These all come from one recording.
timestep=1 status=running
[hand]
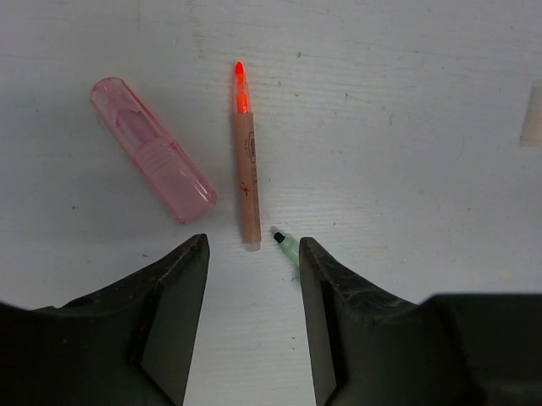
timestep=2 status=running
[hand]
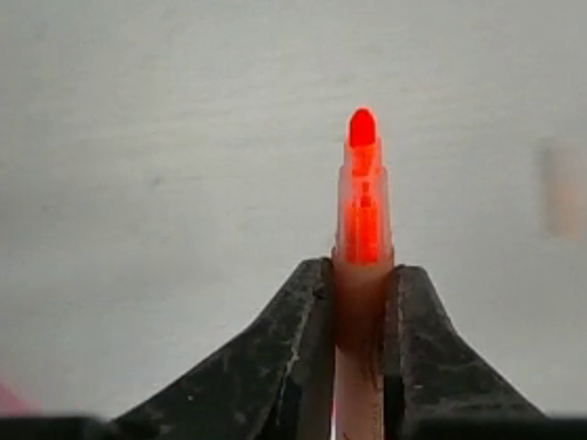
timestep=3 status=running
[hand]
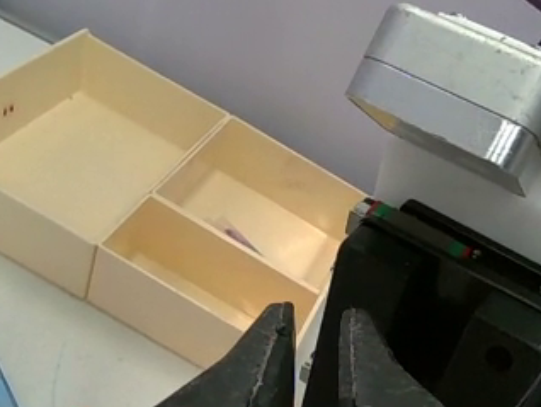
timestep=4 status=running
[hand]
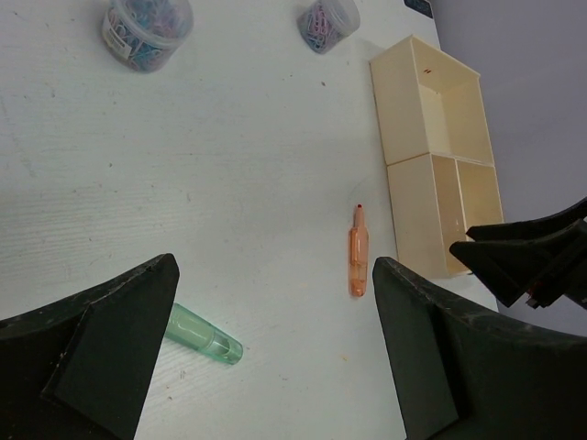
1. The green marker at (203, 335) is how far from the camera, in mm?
301 millimetres
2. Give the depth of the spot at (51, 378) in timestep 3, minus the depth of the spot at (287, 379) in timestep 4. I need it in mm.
133 millimetres
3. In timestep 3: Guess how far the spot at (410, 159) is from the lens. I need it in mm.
178 millimetres
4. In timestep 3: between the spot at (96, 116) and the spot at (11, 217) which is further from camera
the spot at (96, 116)
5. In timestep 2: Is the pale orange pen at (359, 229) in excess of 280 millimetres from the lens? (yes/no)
no
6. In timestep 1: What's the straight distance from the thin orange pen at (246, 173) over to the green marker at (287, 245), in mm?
52 millimetres
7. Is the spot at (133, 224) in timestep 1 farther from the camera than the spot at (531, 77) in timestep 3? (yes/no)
yes
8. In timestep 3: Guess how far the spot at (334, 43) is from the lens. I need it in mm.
727 millimetres
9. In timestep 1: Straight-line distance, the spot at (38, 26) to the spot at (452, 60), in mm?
227 millimetres
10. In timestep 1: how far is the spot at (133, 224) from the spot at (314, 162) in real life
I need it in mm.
113 millimetres
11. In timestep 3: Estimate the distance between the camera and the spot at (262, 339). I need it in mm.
120 millimetres
